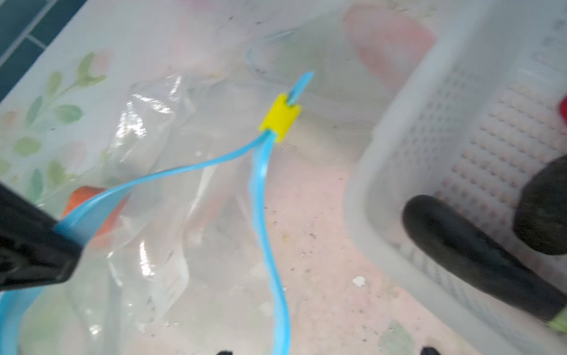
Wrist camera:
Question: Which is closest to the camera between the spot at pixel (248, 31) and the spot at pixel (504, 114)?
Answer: The spot at pixel (504, 114)

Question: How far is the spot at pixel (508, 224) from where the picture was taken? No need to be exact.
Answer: 23 centimetres

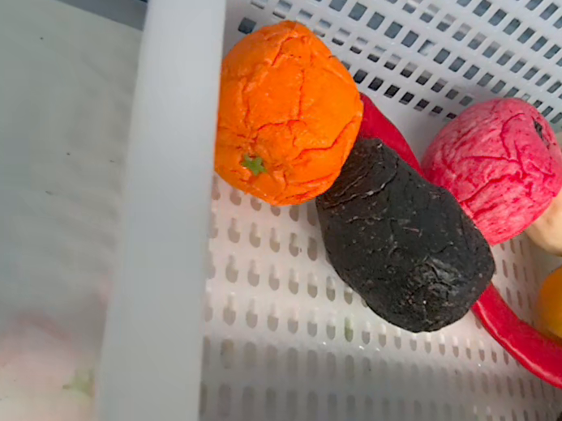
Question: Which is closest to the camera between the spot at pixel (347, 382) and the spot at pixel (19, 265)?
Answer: The spot at pixel (19, 265)

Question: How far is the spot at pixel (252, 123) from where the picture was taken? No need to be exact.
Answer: 19 centimetres

